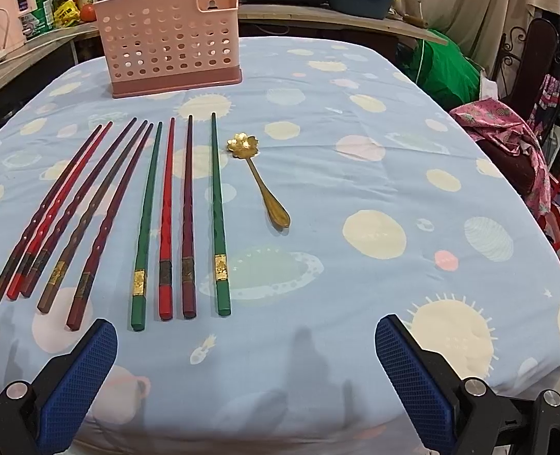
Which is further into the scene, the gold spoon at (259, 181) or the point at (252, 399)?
gold spoon at (259, 181)

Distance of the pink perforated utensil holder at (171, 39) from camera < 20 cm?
No.

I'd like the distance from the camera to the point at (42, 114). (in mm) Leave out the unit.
360

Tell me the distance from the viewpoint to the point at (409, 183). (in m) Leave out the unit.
0.263

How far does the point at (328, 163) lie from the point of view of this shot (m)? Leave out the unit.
0.274

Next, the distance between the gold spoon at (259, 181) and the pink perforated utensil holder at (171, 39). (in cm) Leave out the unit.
24.4

